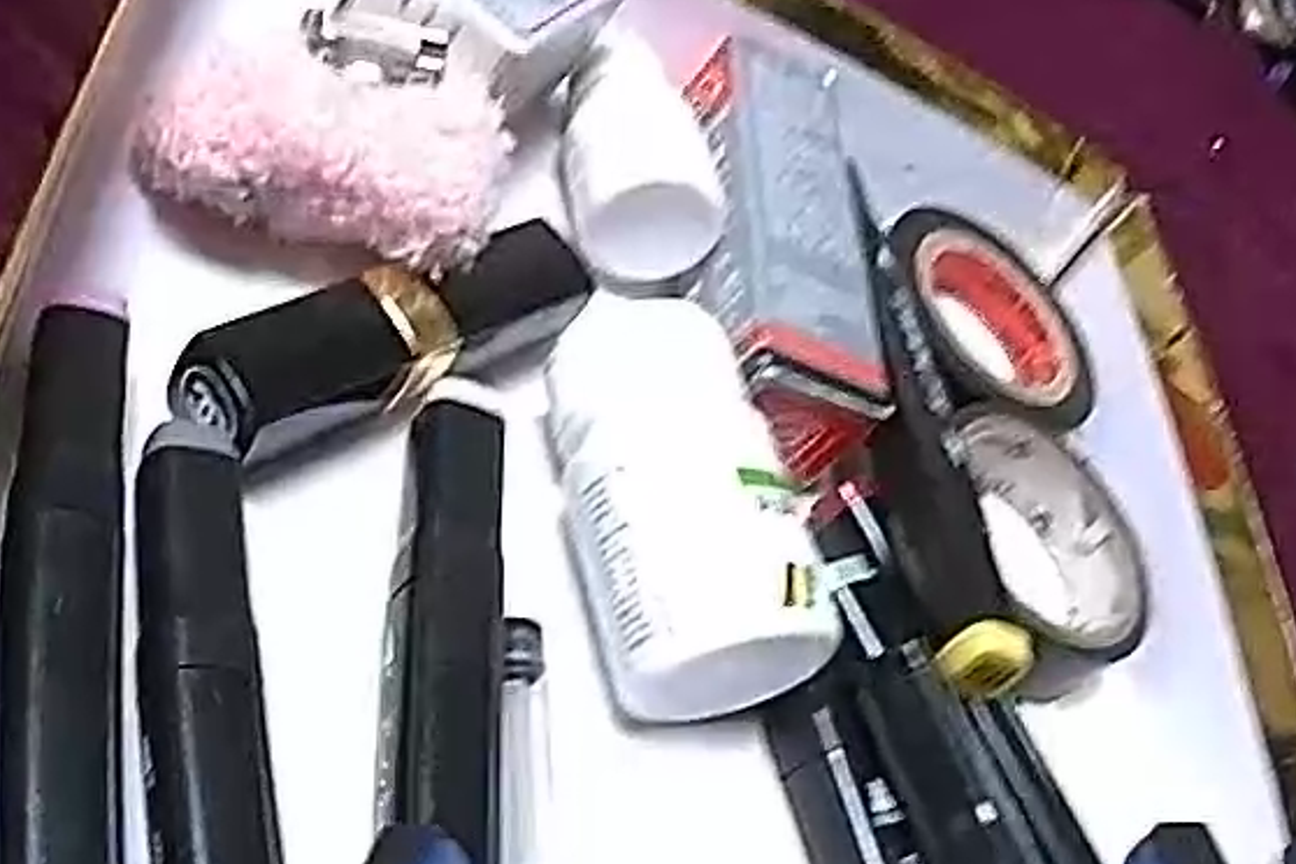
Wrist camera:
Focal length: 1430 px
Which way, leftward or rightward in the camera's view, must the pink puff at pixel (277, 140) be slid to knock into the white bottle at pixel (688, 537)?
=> Rightward.
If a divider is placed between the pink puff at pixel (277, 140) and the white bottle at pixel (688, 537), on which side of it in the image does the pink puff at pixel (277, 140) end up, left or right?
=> Left.
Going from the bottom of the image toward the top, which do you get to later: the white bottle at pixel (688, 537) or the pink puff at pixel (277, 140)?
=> The pink puff.
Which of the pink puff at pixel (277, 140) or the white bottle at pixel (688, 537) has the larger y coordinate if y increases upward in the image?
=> The pink puff.
